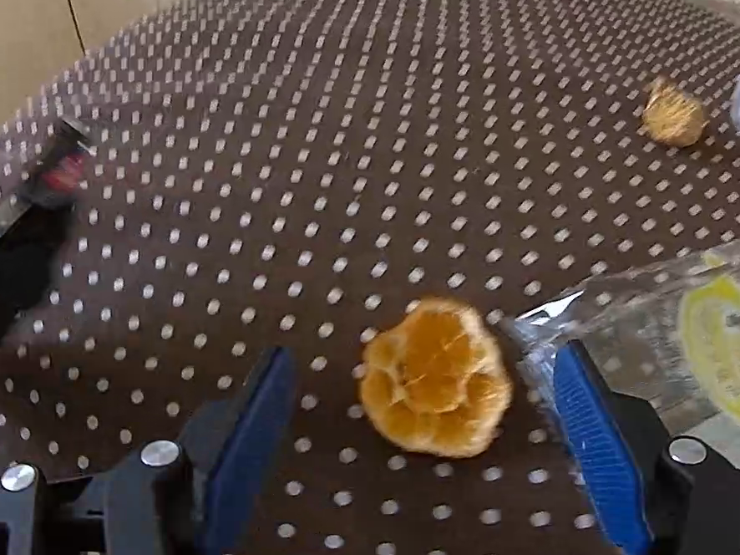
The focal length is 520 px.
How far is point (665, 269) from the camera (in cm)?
15.8
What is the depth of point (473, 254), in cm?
16.1
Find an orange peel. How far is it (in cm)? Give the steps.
Position in the image: (434, 376)
Edge pixels: (362, 364), (512, 389)
Size in the image = √((512 − 362)² + (389 − 364)²) = 152 px
Physical size ≈ 3.8 cm
Distance = focal length × physical size ÷ size in the image = 520 × 3.8 ÷ 152 = 13.0 cm
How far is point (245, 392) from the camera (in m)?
0.092
